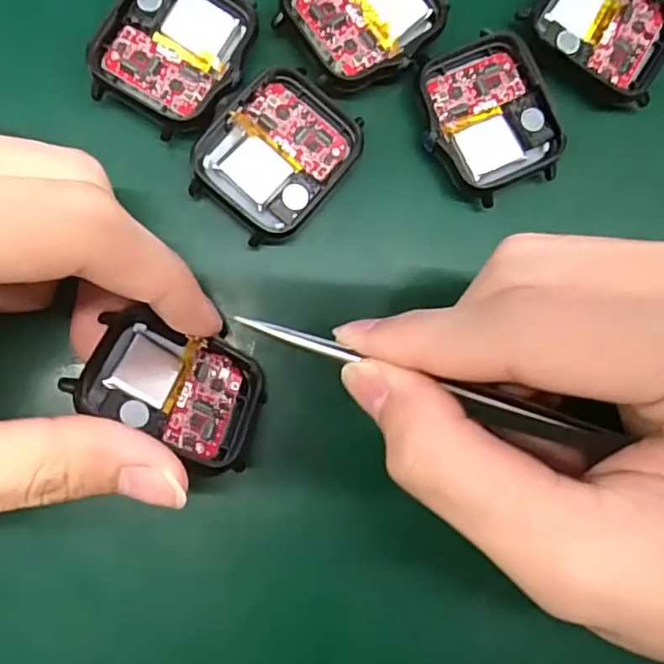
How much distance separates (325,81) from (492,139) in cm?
5.3

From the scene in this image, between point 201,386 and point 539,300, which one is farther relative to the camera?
point 201,386

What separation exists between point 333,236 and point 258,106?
0.043 m

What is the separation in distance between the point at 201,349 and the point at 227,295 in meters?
0.022

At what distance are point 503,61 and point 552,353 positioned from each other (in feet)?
0.353

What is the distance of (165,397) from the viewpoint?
0.510 ft

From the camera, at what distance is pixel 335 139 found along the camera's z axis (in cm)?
17.6

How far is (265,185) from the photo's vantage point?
0.173 metres

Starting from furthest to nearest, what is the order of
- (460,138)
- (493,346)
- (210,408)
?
(460,138)
(210,408)
(493,346)

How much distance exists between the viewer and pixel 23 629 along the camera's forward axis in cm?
16.4

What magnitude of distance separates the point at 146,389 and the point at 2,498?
41mm

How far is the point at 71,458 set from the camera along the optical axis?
0.130 meters

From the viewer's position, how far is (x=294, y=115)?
0.175 metres

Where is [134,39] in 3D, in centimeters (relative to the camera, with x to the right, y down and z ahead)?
(-5.6, -8.3, 17.1)

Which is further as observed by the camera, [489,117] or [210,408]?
[489,117]

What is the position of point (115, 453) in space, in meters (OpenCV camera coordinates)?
(-0.048, 0.027, 0.132)

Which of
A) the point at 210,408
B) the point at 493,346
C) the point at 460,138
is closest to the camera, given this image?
the point at 493,346

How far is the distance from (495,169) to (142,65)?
0.353 feet

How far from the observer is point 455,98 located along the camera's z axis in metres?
0.181

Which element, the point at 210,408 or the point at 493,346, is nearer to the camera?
the point at 493,346

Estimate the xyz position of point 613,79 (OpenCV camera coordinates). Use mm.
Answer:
(88, -79, 188)

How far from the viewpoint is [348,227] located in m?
0.183

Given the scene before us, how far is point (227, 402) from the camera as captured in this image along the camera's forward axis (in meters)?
0.163
